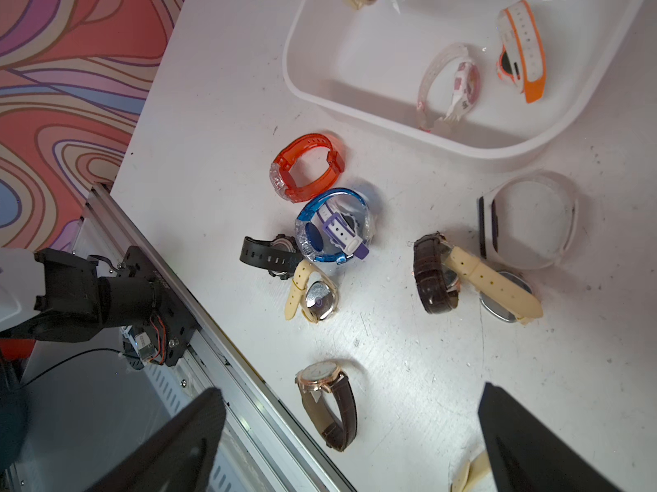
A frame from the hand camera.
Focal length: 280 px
Q1. If this photo were flipped top to bottom, would the cream strap at 490,282 appear to the right or left of the brown rose-gold watch at 323,376?
A1. right

Q2. Going to the cream strap at 490,282 after the brown rose-gold watch at 323,376, would the gripper head right or left?
A2. right

